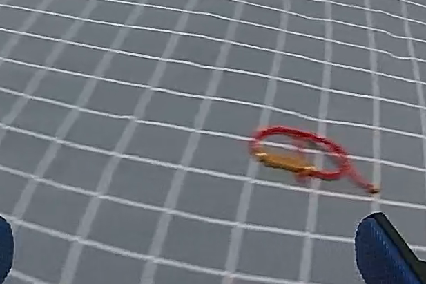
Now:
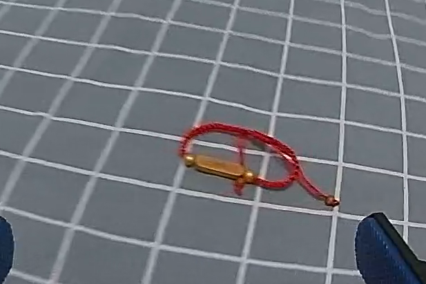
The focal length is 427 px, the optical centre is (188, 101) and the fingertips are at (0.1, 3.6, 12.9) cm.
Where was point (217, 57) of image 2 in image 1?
[273, 72]
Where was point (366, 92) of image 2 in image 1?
[393, 104]
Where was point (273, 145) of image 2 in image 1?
[326, 145]
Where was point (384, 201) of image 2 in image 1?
[411, 191]
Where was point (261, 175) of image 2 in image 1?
[318, 168]
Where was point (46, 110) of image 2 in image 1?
[132, 115]
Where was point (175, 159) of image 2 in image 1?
[246, 155]
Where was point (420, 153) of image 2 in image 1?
out of view
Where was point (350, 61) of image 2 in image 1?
[379, 78]
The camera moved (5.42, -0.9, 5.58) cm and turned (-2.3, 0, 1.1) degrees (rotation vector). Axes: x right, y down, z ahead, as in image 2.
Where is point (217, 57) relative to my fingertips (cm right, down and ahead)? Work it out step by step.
Match in image 1: (273, 72)
Lens distortion: small
Corrected for the turn = (273, 72) rotated by (2.3, 0, -1.1) degrees = (273, 53)
Parallax in x = 273 - 217 = 56 px
Pixels from centre = 273 - 188 = 85 px
Depth = (focal length * move right - pixels from centre * move ahead) / parallax = (427 * 5.42 - 85 * 5.58) / 56 = (2314.34 - 474.3) / 56 = 1840.04 / 56 = 32.9 cm
Right of the camera = (x - centre x) * depth / focal length = (217 - 188) * 32.9 / 427 = 2.2 cm
Down from the camera = (y - centre y) * depth / focal length = (57 - 101) * 32.9 / 427 = -3.4 cm
Offset = (right, down, depth) - fingertips = (2.2, -3.4, 32.9) - (0.1, 3.6, 12.9) = (2.1, -7.0, 20.0) cm
Between the fingers? no
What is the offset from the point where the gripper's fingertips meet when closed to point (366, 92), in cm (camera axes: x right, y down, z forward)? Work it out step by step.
Match in image 1: (393, 104)
Lens distortion: too large to triangulate
Estimated depth: about 31.1 cm
Right of the camera: about 13.7 cm
Down from the camera: about -0.7 cm
Offset = (right, down, depth) - fingertips = (13.7, -0.7, 31.1) - (0.1, 3.6, 12.9) = (13.6, -4.3, 18.2) cm
Between the fingers? no
